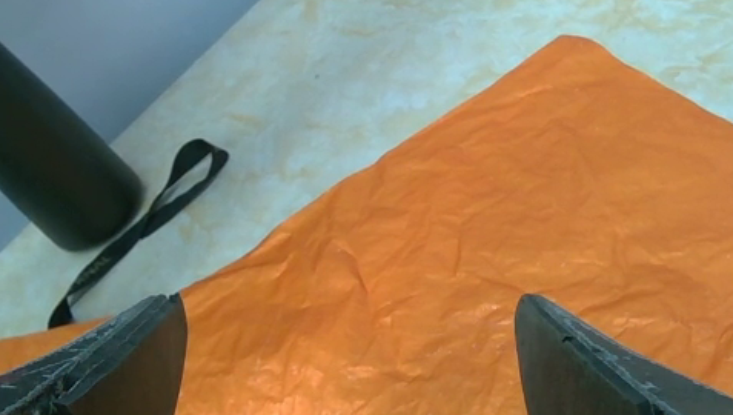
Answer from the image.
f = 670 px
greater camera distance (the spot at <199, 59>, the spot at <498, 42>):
The spot at <199, 59>
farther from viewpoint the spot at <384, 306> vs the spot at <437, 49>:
The spot at <437, 49>
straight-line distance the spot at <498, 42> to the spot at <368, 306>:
27.6 cm
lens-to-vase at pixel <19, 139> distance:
53.4 cm
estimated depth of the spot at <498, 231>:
44.7 cm
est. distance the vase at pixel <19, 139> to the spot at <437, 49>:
36.5 cm
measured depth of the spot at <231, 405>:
43.0 cm
